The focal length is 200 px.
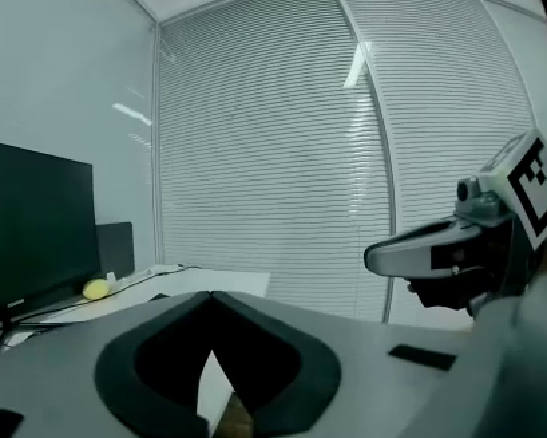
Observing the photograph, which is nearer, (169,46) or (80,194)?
(80,194)

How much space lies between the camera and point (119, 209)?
720 mm

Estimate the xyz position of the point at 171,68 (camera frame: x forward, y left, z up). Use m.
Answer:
(0.916, 0.568, 0.920)

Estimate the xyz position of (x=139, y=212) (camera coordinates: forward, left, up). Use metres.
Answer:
(0.854, 0.656, 0.020)

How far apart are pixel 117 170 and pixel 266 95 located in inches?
31.91

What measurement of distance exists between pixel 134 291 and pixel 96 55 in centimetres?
104.6

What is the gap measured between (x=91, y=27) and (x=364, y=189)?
1457 mm

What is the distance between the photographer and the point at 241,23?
0.864 metres

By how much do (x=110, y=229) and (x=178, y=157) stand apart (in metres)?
0.532

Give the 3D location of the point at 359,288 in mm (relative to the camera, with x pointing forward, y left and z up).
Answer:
(951, -404, -322)

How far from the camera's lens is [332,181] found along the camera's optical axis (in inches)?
36.12

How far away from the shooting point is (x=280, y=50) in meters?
0.869

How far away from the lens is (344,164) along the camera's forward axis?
906mm

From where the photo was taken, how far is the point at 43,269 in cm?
28.1

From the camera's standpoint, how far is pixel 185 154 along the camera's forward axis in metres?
0.954

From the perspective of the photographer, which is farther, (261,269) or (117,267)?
(261,269)

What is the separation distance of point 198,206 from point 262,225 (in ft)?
1.109

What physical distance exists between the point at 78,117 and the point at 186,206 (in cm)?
66.2

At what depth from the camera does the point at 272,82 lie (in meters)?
0.891

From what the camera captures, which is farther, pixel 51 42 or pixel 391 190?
pixel 391 190

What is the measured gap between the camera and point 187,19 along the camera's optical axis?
2.882 ft
